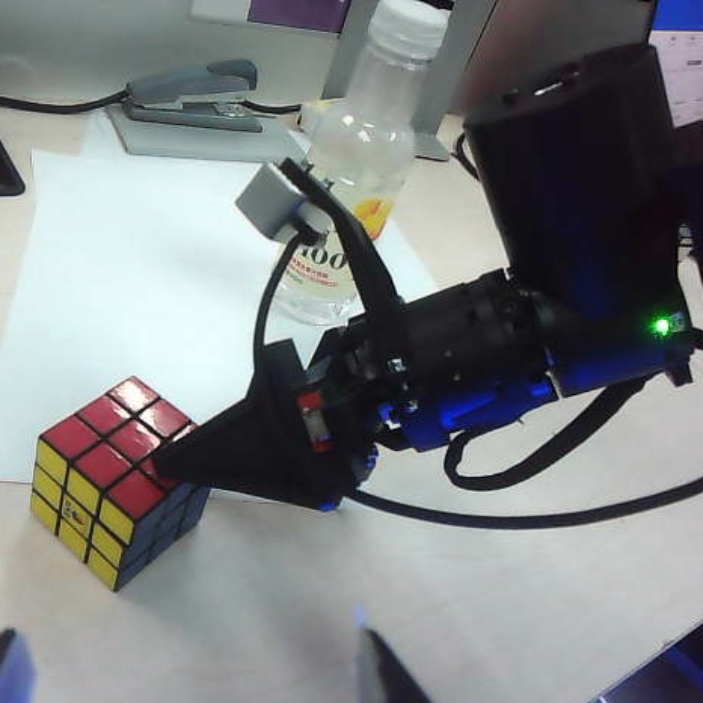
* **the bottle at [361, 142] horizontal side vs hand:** Right
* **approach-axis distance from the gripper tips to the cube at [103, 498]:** 15cm
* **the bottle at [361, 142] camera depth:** 40cm
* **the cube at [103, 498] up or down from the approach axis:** Down
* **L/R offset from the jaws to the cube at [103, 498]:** Left: 5cm
